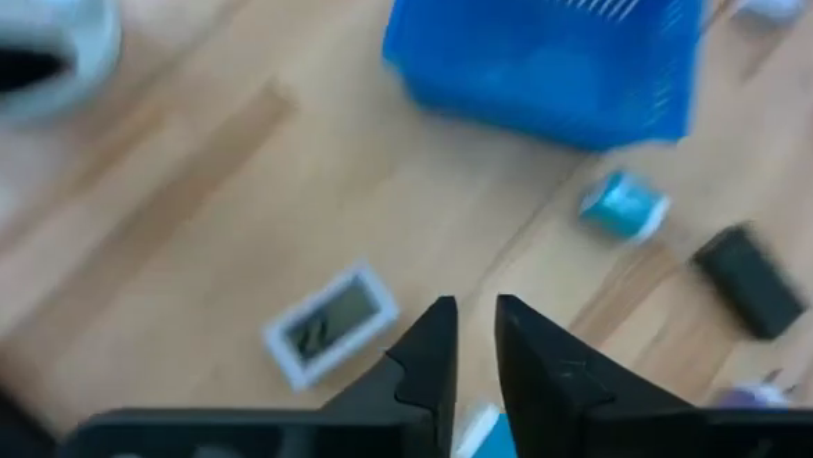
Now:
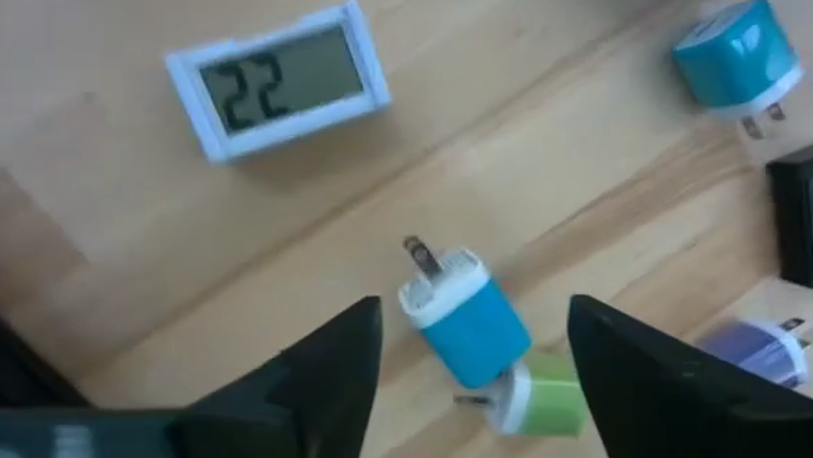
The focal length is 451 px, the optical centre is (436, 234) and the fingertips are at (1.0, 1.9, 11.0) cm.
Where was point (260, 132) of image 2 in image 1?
[322, 358]
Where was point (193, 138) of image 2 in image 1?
[282, 376]
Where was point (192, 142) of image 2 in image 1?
[281, 375]
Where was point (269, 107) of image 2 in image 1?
[325, 340]
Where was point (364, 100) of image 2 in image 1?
[380, 317]
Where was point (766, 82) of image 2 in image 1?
[645, 215]
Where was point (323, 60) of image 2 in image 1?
[350, 304]
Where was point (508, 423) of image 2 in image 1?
out of view
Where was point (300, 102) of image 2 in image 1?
[342, 331]
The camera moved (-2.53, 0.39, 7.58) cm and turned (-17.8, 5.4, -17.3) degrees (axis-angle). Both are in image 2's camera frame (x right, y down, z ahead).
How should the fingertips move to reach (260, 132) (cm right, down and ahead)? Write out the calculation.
Match in image 1: (322, 358)
Lens distortion: small
Without the rotation = (322, 358) rotated by (17.8, -5.4, 17.3) degrees = (268, 173)
Shift in y = 173 − 132 = 41 px
Pixels from centre = 173 − 234 = -61 px
Depth = (focal length × move down − pixels from centre × move ahead) ÷ shift = (451 × 0.39 − (-61) × 7.58) ÷ 41 = (175.89 − (-462.38)) ÷ 41 = 638.27 ÷ 41 = 15.6 cm
Right of the camera = (x − centre x) × depth ÷ focal length = (260 − 436) × 15.6 ÷ 451 = -6.1 cm
Down from the camera = (y − centre y) × depth ÷ focal length = (132 − 234) × 15.6 ÷ 451 = -3.5 cm
From the fingertips = (right, down, depth) − fingertips = (-6.1, -3.5, 15.6) − (1.0, 1.9, 11.0) = (-7.1, -5.4, 4.6) cm
Between the fingers? no
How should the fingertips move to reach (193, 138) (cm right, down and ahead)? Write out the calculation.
Match in image 1: (282, 376)
Lens distortion: small
Without the rotation = (282, 376) rotated by (17.8, -5.4, 17.3) degrees = (224, 178)
Shift in y = 178 − 138 = 40 px
Pixels from centre = 178 − 234 = -56 px
Depth = (focal length × move down − pixels from centre × move ahead) ÷ shift = (451 × 0.39 − (-56) × 7.58) ÷ 40 = (175.89 − (-424.48)) ÷ 40 = 600.37 ÷ 40 = 15.0 cm
Right of the camera = (x − centre x) × depth ÷ focal length = (193 − 436) × 15.0 ÷ 451 = -8.1 cm
Down from the camera = (y − centre y) × depth ÷ focal length = (138 − 234) × 15.0 ÷ 451 = -3.2 cm
From the fingertips = (right, down, depth) − fingertips = (-8.1, -3.2, 15.0) − (1.0, 1.9, 11.0) = (-9.1, -5.1, 4.0) cm
Between the fingers? no
